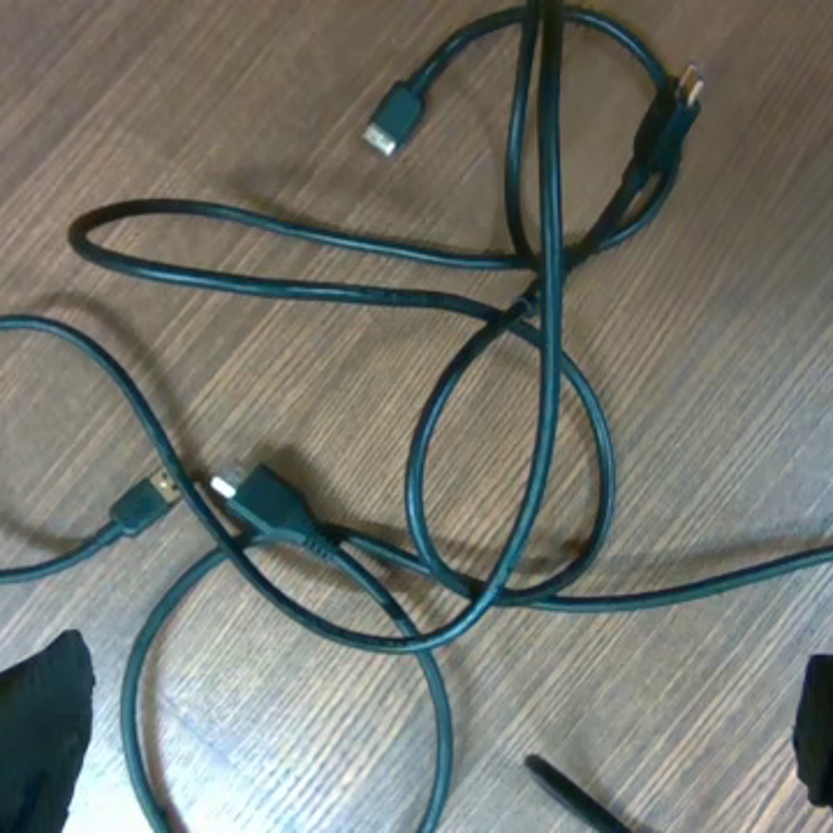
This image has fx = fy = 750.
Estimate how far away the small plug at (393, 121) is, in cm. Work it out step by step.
True span ≈ 2.6 cm
Edges: (375, 148), (413, 93)
Span in pixels = √((413 - 375)² + (148 - 93)²) = 67 px
Depth = focal length · true span / span in pixels = 750 · 2.6 / 67 = 29.1 cm
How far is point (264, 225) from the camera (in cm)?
30.4
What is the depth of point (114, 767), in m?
0.283
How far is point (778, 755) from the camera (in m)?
0.270
